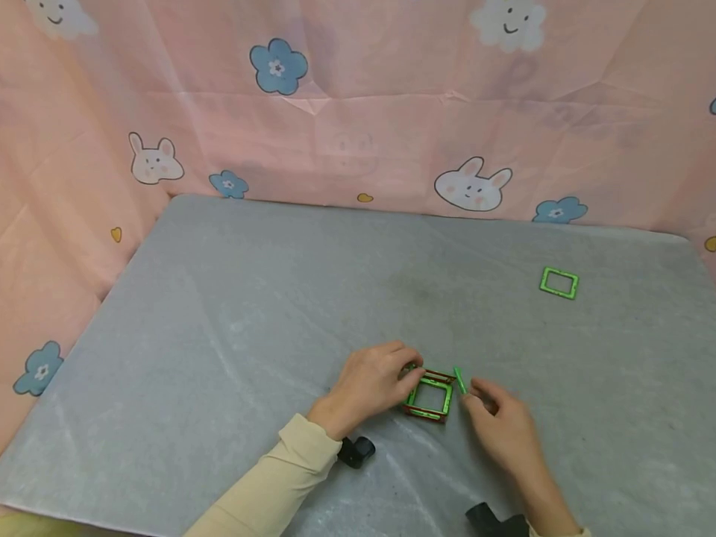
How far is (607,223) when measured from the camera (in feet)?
2.208

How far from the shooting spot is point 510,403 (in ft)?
1.372

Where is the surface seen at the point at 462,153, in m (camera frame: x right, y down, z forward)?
(0.170, -0.208, 0.592)

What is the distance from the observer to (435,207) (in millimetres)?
683

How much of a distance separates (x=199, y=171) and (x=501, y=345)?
0.650 meters

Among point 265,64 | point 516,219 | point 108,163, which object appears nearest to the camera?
point 265,64

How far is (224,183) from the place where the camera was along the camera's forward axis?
0.717 m

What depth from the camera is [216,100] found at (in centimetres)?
58.6

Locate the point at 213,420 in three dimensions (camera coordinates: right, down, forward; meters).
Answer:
(-0.199, 0.233, 0.491)

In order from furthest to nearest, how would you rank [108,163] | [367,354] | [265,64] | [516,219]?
[516,219] → [108,163] → [265,64] → [367,354]

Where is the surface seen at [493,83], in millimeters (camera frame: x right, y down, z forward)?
(188, -285, 504)

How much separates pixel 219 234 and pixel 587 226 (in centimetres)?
69.4

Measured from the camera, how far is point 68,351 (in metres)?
0.548

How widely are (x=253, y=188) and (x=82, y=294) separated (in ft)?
1.157

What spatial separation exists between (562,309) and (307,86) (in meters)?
0.553

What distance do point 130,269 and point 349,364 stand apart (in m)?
0.468

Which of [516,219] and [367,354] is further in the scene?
[516,219]

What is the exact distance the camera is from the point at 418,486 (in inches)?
17.41

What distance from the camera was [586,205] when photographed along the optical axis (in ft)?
2.105

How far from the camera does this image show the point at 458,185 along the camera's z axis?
64.0 cm

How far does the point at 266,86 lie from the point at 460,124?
0.303 meters

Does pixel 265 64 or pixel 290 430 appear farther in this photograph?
pixel 265 64
